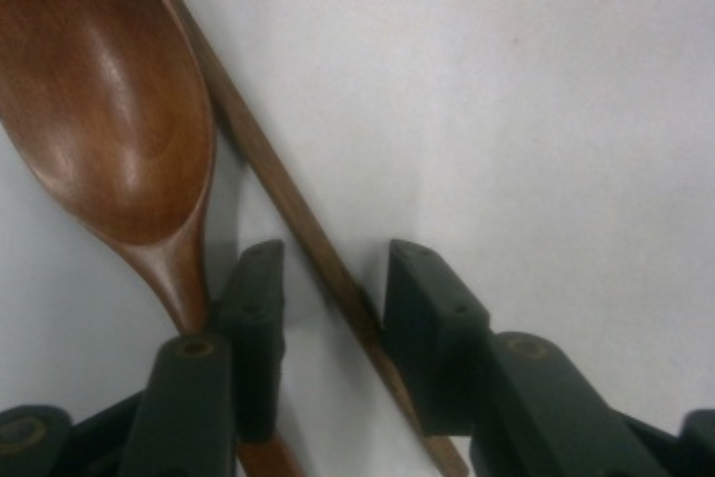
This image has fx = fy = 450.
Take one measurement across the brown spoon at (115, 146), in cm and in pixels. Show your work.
Real size ≈ 3.8 cm
Endpoints: (42, 183), (208, 100)
Apparent size = √((208 − 42)² + (183 − 100)²) = 186 px
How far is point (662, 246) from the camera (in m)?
0.110
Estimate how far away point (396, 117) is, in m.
0.101
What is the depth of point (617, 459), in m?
0.047
